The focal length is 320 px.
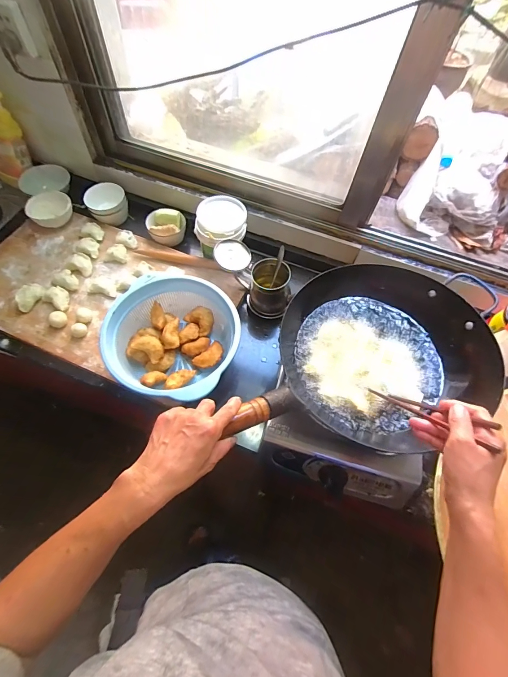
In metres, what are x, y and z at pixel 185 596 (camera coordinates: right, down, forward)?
(-0.093, 0.347, 0.424)

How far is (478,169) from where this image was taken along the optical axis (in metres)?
0.827

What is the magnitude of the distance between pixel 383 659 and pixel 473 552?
685 millimetres

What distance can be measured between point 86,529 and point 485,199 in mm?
1061

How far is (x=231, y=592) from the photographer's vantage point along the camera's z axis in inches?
16.44

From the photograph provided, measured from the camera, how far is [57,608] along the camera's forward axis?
29.8cm

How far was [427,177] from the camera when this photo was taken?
840 mm

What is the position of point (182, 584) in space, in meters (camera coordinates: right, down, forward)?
(-0.102, 0.350, 0.448)

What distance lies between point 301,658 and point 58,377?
1201 mm

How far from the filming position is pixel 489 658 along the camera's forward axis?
280 mm

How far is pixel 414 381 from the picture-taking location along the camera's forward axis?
0.576 m

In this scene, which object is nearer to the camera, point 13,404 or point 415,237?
point 415,237

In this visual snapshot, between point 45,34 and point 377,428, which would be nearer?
point 377,428

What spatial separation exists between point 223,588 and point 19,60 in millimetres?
1101

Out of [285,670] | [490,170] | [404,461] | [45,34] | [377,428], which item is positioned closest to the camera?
[285,670]

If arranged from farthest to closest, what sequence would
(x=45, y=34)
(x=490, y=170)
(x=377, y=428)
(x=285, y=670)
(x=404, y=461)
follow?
(x=490, y=170), (x=45, y=34), (x=404, y=461), (x=377, y=428), (x=285, y=670)

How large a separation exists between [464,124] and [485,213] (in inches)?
11.46

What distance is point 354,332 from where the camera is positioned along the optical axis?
0.608 m

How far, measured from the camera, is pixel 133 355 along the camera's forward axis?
2.231 ft

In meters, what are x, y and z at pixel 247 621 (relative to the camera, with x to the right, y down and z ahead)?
(-0.007, 0.311, 0.346)

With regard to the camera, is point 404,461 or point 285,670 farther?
point 404,461

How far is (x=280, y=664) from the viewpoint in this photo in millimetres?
298

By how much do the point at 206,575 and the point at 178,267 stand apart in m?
0.676
